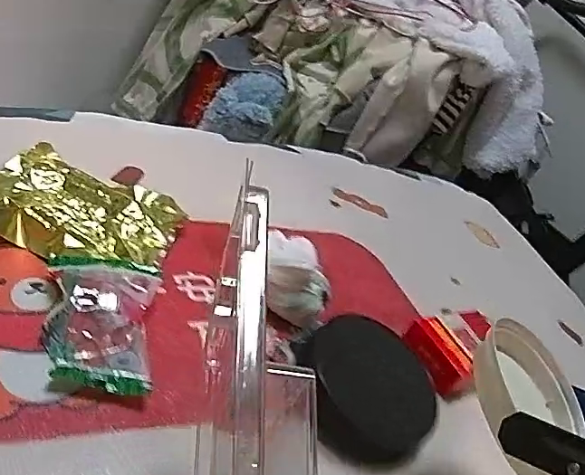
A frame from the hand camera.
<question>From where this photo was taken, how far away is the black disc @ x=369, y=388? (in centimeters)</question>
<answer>Approximately 30.2 cm</answer>
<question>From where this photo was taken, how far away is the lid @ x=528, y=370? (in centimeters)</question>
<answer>Approximately 27.0 cm</answer>
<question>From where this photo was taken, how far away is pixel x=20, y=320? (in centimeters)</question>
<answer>Approximately 27.1 cm</answer>
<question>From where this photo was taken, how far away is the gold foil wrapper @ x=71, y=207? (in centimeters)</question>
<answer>Approximately 33.4 cm</answer>
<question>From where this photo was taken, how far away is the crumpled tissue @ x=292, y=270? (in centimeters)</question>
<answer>Approximately 34.9 cm</answer>
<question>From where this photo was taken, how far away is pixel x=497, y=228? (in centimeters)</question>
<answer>Approximately 71.9 cm</answer>
